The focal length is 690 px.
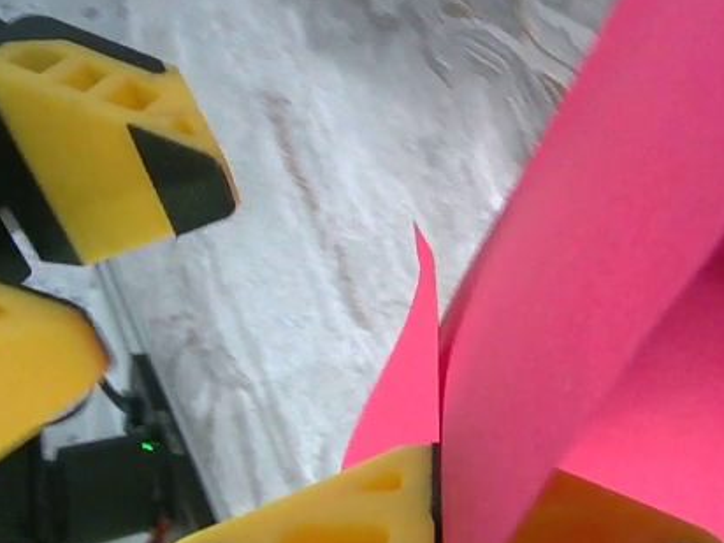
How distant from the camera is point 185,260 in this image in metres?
0.43

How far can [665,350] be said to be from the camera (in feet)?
0.39

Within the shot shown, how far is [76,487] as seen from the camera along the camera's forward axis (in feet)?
1.40

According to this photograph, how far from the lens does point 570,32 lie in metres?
0.14

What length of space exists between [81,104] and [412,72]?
0.308 feet

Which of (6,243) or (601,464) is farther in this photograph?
(6,243)

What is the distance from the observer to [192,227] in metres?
0.16

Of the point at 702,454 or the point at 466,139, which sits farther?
the point at 466,139

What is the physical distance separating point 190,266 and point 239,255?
0.09 meters

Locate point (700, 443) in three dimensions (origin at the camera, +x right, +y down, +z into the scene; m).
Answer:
(0.060, 0.031, 0.118)

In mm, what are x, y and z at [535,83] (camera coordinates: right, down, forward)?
(41, -44, 156)

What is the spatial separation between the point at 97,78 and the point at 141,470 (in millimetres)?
339

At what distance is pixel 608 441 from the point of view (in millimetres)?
130

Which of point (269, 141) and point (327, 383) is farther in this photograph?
point (269, 141)

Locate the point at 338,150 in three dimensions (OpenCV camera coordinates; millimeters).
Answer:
(-8, -44, 246)

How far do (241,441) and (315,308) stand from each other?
119 mm

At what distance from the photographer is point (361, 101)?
0.23 m

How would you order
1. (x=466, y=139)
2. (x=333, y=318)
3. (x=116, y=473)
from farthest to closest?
(x=116, y=473) > (x=333, y=318) > (x=466, y=139)

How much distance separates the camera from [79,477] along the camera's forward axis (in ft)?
1.41

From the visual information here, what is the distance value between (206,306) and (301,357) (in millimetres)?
127

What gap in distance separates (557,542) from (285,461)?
0.25 m

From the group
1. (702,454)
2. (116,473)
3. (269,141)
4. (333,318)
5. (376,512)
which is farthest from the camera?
(116,473)

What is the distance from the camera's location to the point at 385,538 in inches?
2.83
